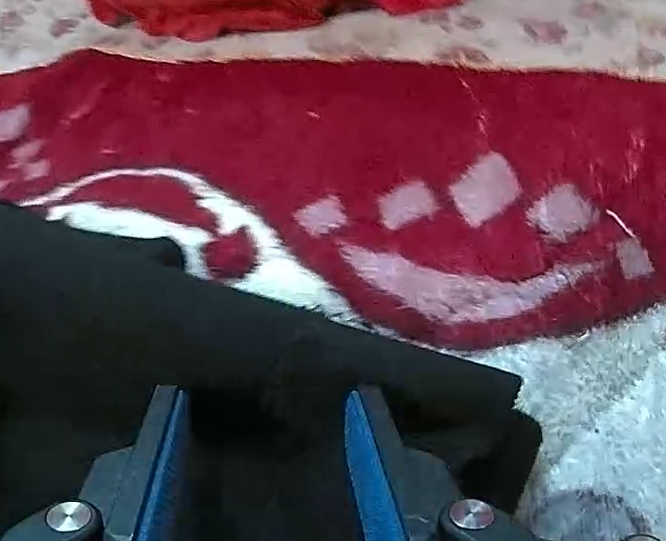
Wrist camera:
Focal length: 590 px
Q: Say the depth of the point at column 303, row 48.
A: 32.5 cm
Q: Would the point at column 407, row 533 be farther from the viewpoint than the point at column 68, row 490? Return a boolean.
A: false
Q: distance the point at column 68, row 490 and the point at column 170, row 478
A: 5.9 cm
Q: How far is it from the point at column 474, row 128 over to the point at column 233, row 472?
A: 15.1 cm
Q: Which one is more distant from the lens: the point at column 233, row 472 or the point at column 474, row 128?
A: the point at column 474, row 128
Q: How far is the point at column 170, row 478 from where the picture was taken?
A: 9.4 cm
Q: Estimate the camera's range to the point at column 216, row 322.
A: 13.5 cm
